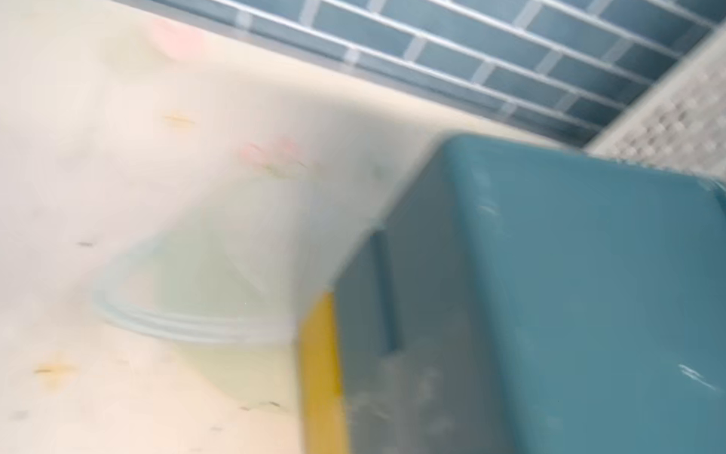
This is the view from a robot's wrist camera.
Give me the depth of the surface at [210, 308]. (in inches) 14.9 in.
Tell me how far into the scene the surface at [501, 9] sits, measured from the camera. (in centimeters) Approximately 53.4 cm.
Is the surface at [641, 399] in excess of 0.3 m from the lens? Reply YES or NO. NO
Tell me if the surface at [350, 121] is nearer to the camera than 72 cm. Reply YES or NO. YES
